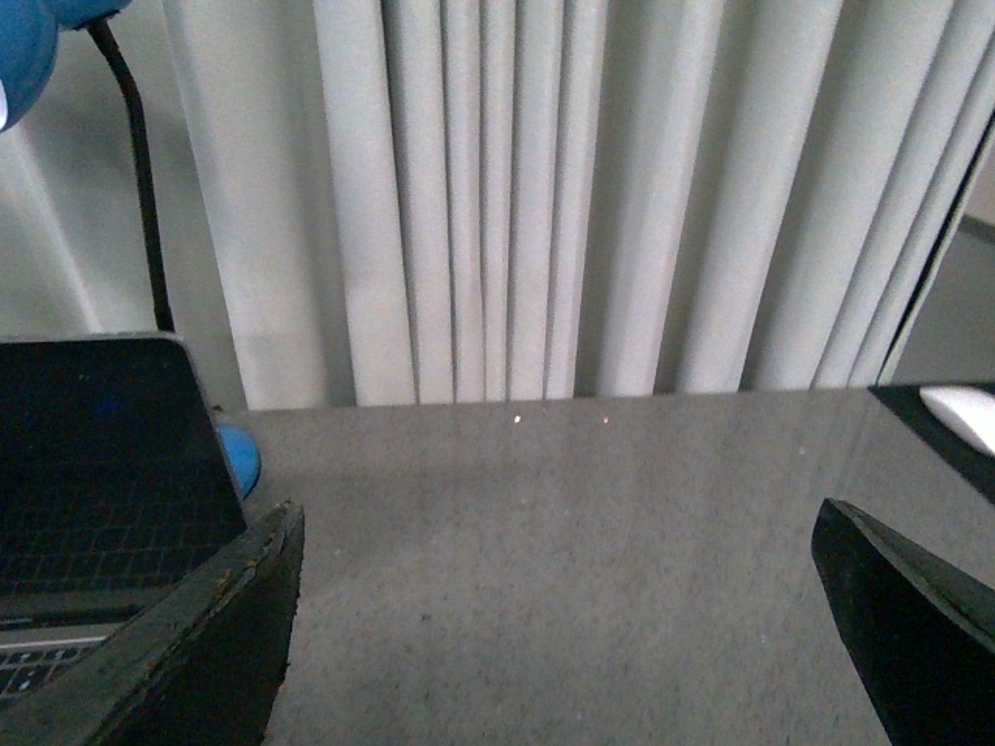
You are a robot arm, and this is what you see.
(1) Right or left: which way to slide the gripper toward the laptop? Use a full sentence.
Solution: Relative to the gripper, the laptop is on the left.
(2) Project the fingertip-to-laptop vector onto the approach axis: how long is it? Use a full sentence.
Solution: Depth-wise, along the approach, the laptop lies in front of the fingers by 17.5 cm.
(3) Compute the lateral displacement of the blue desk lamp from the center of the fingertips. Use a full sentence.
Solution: Laterally, the blue desk lamp lies away from the gripper tips by 23.8 cm to the left.
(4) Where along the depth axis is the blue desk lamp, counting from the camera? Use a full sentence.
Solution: The z-distance from the camera to the blue desk lamp is 30.3 cm.
